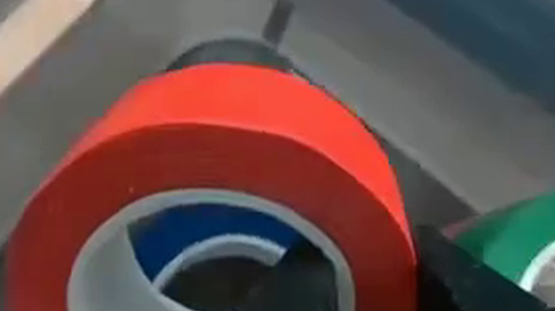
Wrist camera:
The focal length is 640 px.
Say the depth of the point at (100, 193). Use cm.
around 9.1 cm
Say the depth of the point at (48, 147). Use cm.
around 16.7 cm
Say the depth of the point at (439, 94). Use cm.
around 18.9 cm
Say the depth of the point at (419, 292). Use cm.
around 9.2 cm
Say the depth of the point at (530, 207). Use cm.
around 13.0 cm
